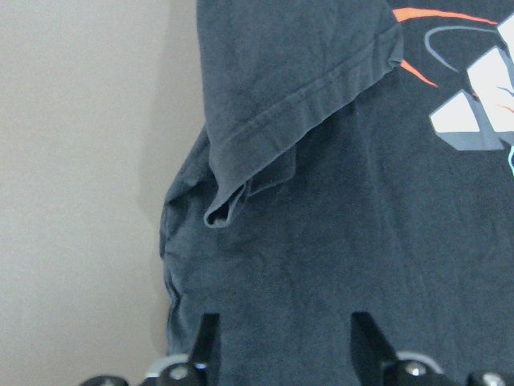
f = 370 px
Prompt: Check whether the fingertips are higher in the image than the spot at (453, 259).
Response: no

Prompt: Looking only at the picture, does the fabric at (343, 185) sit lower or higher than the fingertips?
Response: higher

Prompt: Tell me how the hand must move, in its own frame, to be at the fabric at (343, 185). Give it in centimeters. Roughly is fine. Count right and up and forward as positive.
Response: [+4, +5, +9]

